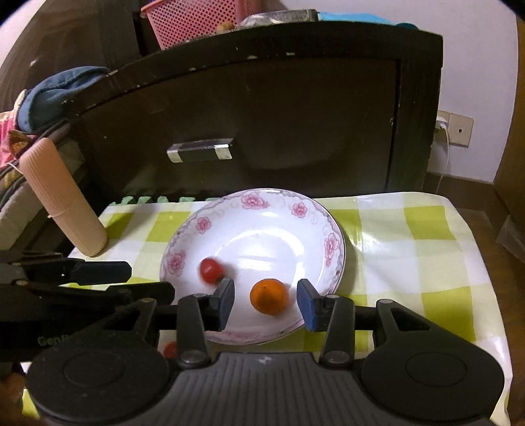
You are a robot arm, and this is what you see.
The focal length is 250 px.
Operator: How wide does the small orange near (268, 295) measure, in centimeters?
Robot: 3.3 cm
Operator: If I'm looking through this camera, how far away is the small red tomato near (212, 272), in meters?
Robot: 0.231 m
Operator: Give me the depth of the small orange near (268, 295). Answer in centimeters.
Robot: 20.0 cm
